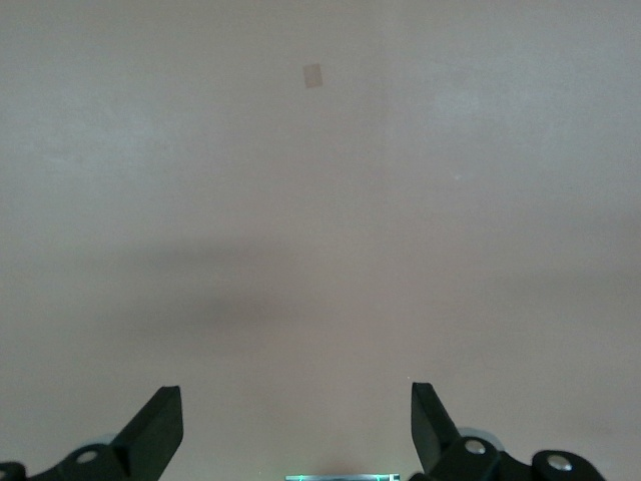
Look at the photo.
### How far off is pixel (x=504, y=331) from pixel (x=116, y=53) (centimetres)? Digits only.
70

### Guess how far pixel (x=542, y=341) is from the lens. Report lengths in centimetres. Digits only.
60

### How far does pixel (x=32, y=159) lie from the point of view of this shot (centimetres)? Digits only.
57

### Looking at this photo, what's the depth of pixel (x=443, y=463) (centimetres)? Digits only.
10

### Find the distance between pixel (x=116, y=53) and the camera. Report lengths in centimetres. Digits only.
53

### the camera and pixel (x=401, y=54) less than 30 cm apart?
No.

